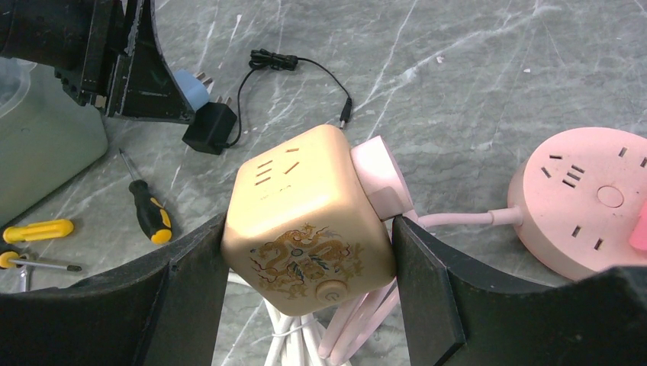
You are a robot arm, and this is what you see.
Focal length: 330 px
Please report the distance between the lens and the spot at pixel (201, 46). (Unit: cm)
43.4

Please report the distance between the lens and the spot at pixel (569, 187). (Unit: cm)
20.4

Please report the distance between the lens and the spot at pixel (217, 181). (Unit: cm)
33.3

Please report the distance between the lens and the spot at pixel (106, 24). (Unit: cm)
22.9

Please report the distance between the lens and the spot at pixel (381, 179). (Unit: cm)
13.2

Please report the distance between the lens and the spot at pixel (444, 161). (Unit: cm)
27.6

